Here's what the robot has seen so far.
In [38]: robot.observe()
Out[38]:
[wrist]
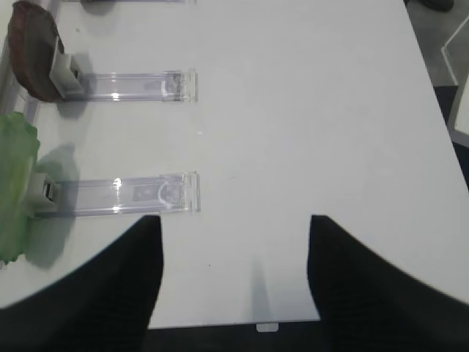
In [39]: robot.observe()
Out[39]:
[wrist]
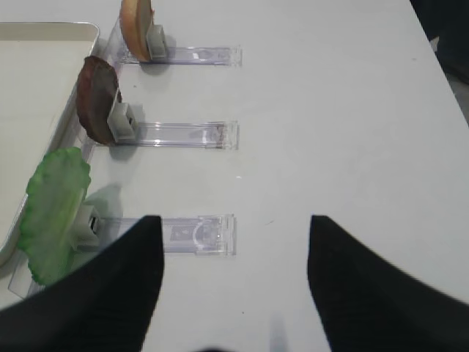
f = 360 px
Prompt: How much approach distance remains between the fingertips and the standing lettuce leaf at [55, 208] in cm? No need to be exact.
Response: 15 centimetres

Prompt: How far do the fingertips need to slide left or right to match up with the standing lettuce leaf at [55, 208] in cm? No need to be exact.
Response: 14 centimetres left

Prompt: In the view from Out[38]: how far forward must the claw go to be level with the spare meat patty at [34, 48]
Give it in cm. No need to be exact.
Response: 23 centimetres

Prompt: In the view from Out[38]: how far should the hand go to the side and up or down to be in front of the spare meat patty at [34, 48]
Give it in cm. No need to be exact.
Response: 18 centimetres left, then 5 centimetres up

